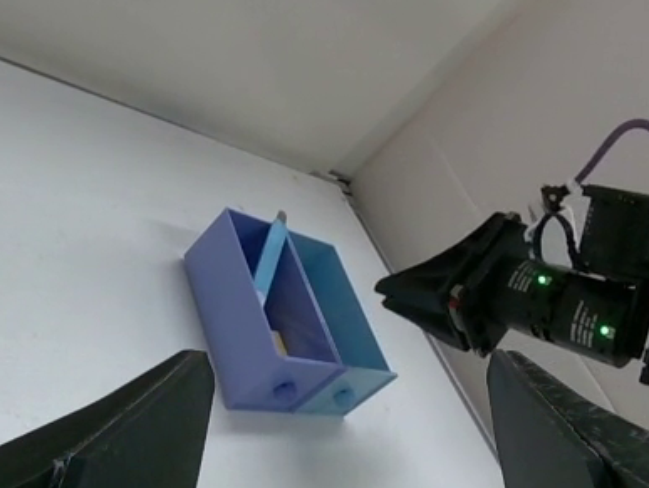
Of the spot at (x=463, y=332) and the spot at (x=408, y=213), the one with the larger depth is the spot at (x=408, y=213).
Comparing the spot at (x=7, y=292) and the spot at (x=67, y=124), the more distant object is the spot at (x=67, y=124).
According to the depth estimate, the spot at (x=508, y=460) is 4.7 inches from the camera.
